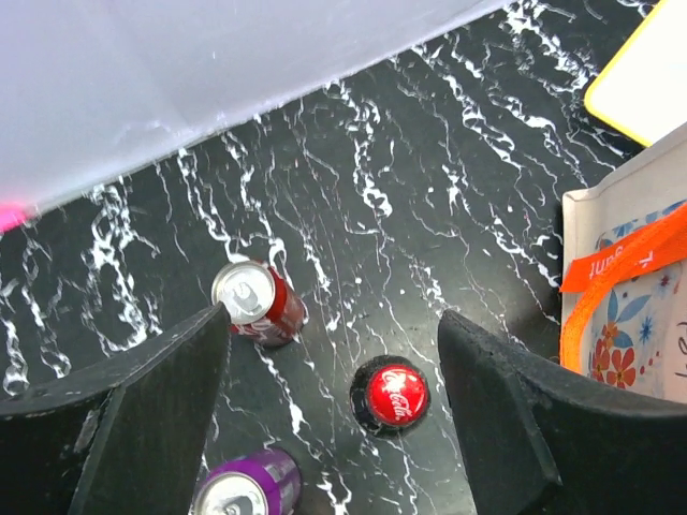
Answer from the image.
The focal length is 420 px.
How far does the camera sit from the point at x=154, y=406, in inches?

3.5 in.

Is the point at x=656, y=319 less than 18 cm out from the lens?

Nope.

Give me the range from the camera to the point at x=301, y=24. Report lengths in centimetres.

46.8 cm.

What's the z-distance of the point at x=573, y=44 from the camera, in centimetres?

53.2 cm.

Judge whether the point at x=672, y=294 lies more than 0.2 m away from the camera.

Yep.

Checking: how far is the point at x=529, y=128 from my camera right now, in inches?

19.7 in.

